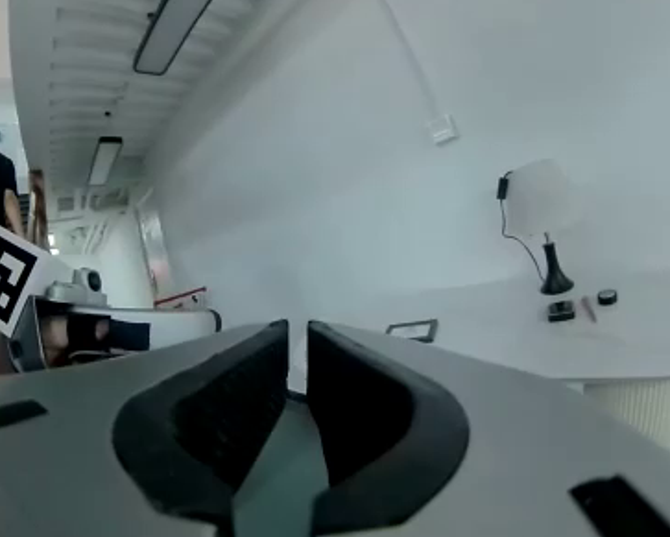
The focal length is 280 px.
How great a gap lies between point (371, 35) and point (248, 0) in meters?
0.951

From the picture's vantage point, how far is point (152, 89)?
5.326ft

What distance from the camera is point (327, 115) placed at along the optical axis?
44.86 inches

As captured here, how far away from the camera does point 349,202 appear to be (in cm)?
122.0

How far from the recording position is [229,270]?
2.018 m

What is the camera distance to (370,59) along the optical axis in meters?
0.932

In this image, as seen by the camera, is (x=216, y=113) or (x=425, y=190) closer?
(x=425, y=190)

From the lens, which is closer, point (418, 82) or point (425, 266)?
point (418, 82)

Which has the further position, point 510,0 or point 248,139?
point 248,139

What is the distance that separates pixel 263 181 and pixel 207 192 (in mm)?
715

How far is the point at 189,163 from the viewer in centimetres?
206.2

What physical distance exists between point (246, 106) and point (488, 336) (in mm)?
1662

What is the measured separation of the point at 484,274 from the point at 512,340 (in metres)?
0.410

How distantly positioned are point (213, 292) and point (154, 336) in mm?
2331

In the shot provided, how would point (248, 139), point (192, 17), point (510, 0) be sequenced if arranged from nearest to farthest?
point (510, 0), point (192, 17), point (248, 139)

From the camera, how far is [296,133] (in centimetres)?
128.0

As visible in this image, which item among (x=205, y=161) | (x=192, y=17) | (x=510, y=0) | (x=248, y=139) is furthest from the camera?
(x=205, y=161)

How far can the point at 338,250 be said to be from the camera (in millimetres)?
1344

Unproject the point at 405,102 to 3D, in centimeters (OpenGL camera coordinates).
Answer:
(28.5, 61.4, -92.5)

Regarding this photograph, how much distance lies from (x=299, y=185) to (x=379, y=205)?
0.461m

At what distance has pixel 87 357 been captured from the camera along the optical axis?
6.04 inches

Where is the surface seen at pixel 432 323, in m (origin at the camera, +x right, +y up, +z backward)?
(0.282, -0.167, -0.825)

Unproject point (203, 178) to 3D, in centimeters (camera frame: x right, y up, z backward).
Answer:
(-103.3, 67.7, -195.6)
